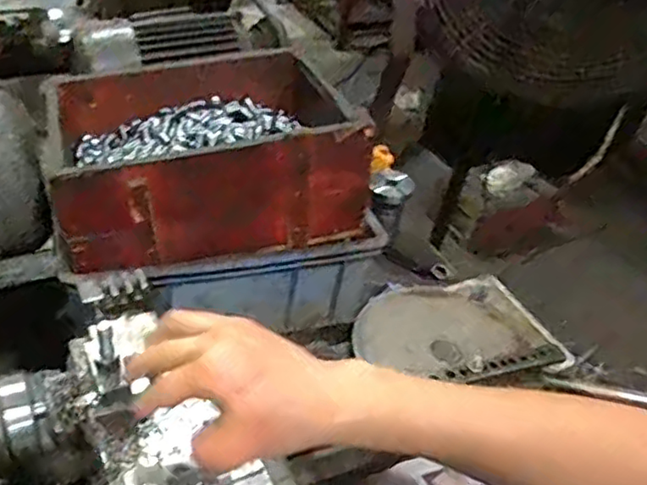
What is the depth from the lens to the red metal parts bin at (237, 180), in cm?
78.0
